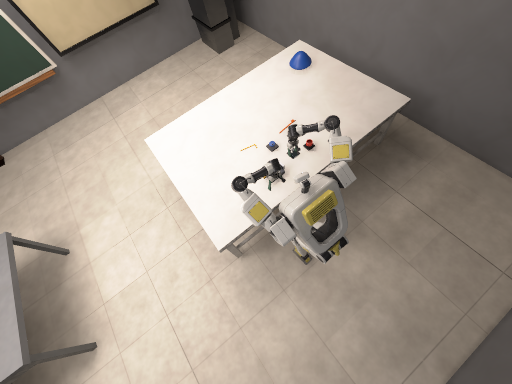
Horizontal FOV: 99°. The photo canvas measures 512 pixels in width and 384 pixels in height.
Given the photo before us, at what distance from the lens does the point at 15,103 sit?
3824mm

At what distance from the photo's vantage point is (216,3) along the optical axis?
3.898 m

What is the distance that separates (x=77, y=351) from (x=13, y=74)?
4.217 m

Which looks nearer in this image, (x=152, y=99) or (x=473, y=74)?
(x=473, y=74)

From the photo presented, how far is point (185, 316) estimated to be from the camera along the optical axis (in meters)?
2.441

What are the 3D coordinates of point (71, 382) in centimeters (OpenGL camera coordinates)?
(-194.7, -201.0, -232.7)

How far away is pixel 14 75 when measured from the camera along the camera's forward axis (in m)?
3.503

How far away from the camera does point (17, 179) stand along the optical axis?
3.828m

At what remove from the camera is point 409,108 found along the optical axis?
3.041 m

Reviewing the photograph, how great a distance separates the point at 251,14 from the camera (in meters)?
4.531

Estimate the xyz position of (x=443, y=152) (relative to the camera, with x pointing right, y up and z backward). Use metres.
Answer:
(2.408, 0.507, -2.832)

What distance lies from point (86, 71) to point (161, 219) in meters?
3.396

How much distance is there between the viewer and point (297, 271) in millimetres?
2469

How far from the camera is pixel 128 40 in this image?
13.719 feet

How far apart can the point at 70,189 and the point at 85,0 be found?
9.654 ft

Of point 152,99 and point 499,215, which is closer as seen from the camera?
point 499,215

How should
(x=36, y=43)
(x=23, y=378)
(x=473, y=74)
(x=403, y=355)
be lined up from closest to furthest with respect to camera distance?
(x=403, y=355) < (x=473, y=74) < (x=23, y=378) < (x=36, y=43)

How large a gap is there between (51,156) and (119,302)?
312.6 centimetres

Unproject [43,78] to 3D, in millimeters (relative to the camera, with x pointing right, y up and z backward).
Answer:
(-3544, 1893, -3678)

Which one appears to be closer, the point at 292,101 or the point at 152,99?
the point at 292,101

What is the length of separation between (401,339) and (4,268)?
3.887m

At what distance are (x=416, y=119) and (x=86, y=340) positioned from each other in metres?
4.963

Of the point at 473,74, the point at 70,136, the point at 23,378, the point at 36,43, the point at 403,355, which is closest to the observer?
the point at 403,355
